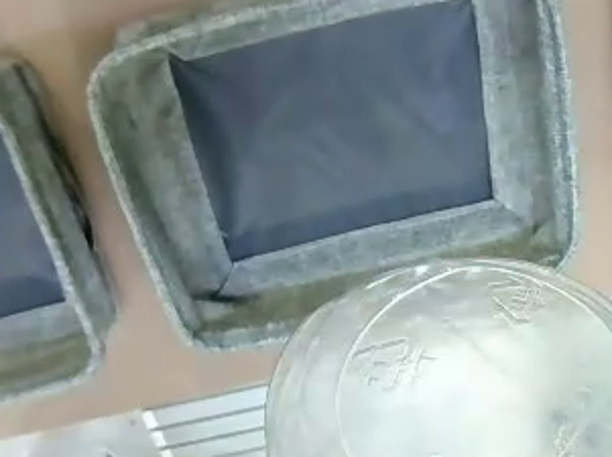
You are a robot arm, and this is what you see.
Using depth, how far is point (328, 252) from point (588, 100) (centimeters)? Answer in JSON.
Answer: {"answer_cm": 22.7}
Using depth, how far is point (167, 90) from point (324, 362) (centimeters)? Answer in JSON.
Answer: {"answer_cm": 41.6}
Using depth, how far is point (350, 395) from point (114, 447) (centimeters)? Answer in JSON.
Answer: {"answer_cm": 77.6}
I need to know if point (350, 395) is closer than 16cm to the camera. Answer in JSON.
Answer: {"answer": true}
